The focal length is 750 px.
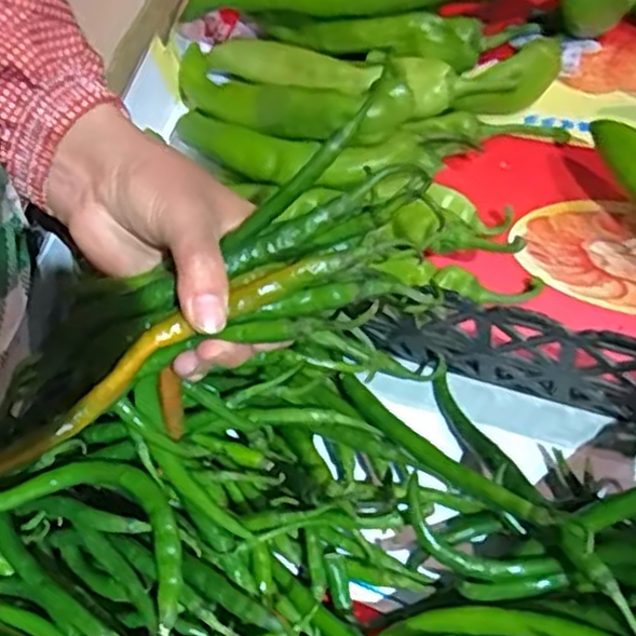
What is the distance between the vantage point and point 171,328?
0.314 meters

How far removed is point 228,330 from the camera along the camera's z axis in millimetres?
322

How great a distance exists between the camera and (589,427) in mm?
451

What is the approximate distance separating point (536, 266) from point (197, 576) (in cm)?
29.0

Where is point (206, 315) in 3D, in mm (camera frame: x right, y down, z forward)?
(-46, -1, 305)

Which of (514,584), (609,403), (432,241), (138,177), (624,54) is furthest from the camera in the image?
(624,54)

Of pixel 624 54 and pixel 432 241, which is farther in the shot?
pixel 624 54

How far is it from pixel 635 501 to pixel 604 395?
0.077m

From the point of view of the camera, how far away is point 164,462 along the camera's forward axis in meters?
0.369

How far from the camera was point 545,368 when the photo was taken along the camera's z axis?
420mm

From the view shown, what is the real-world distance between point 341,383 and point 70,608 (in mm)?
206

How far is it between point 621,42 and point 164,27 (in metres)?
0.323

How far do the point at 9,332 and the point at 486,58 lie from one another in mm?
413

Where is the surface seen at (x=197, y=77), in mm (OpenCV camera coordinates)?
(-100, -193, 621)

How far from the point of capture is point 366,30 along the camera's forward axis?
547 millimetres

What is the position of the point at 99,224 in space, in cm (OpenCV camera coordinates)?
(-10.2, -4.4, 34.6)

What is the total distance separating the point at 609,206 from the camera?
1.691 ft

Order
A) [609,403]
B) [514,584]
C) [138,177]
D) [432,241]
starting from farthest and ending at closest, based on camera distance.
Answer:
1. [432,241]
2. [609,403]
3. [514,584]
4. [138,177]

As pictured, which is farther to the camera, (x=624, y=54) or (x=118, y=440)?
(x=624, y=54)

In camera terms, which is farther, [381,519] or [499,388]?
[499,388]

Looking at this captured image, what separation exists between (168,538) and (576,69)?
42.7cm

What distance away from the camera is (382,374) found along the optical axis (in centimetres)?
49.0

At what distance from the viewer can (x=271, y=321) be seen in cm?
31.6
